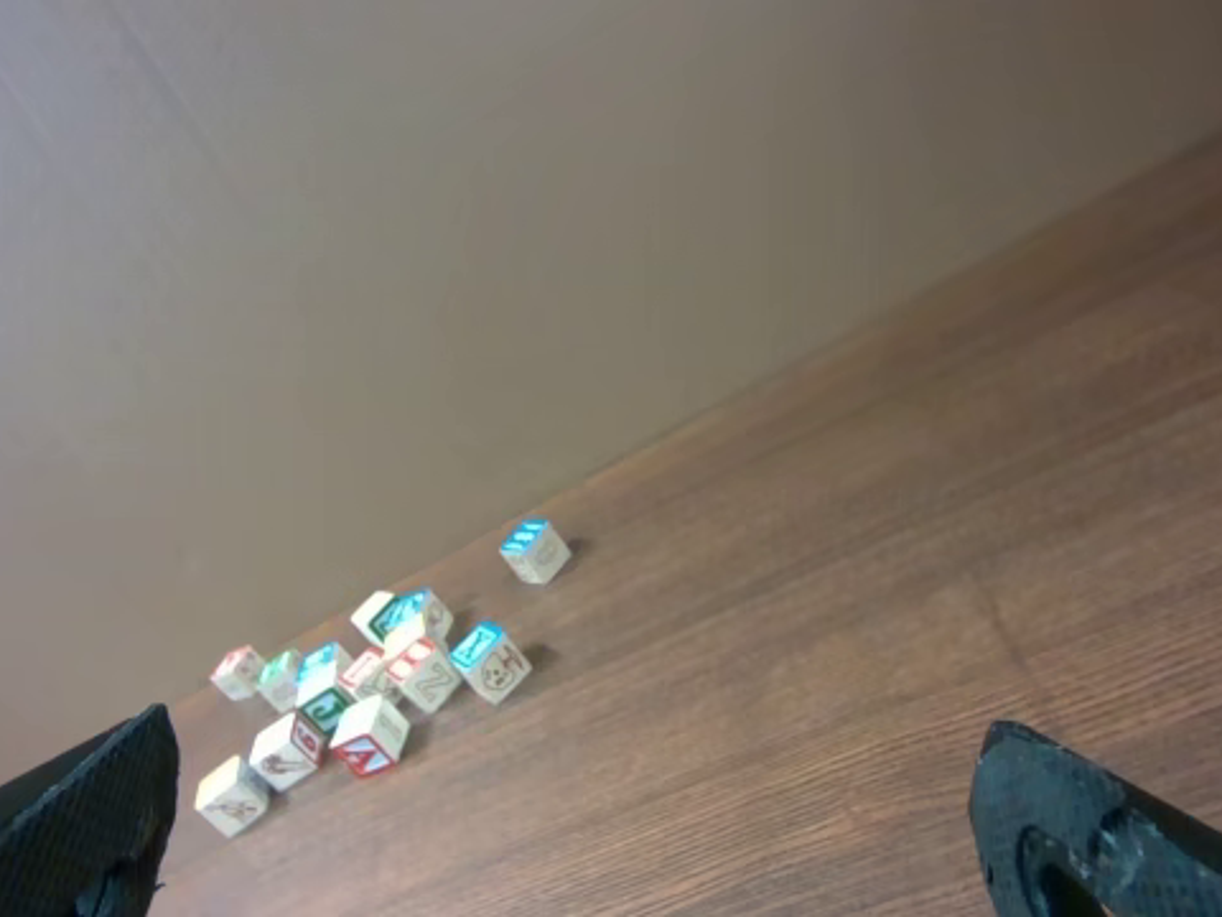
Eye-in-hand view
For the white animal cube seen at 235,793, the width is 38 mm.
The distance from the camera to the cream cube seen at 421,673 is 488 mm.
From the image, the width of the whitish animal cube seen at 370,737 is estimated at 39 mm.
